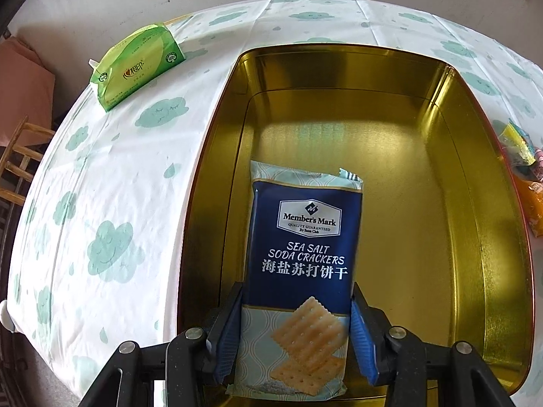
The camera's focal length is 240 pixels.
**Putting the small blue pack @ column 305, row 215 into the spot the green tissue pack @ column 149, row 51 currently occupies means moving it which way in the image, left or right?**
left

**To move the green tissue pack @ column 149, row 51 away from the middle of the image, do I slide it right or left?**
left

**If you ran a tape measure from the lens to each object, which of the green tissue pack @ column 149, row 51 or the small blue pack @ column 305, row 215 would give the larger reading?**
the green tissue pack

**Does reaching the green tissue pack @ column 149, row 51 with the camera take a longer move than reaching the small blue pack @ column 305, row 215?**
yes

